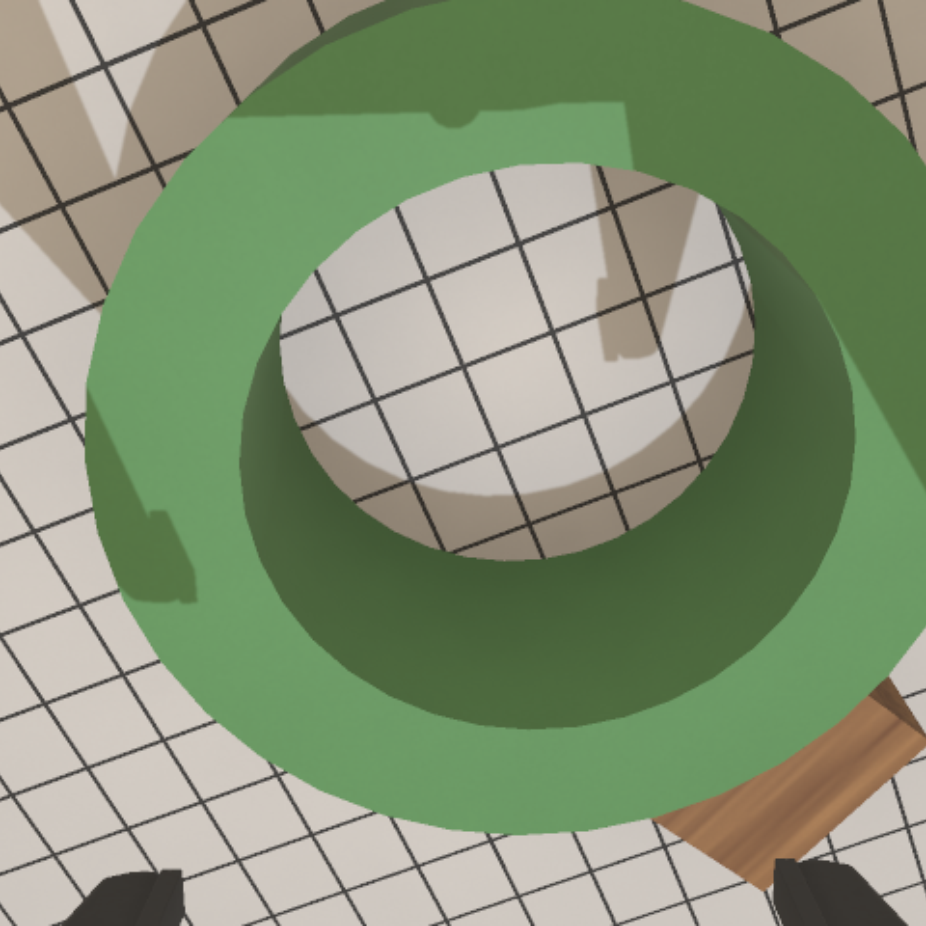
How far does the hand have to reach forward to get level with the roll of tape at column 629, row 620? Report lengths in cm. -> Approximately 6.5 centimetres
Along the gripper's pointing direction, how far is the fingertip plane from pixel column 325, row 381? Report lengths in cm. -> Approximately 8.3 centimetres
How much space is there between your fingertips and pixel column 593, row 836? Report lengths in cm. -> Approximately 11.9 centimetres
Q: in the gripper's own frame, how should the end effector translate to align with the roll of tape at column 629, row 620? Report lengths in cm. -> Right 2.3 centimetres and up 0.4 centimetres
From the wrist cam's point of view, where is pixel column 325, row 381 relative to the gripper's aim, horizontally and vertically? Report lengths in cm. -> Left 2.4 centimetres and up 3.9 centimetres
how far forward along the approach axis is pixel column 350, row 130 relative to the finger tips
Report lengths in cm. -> Approximately 2.7 centimetres
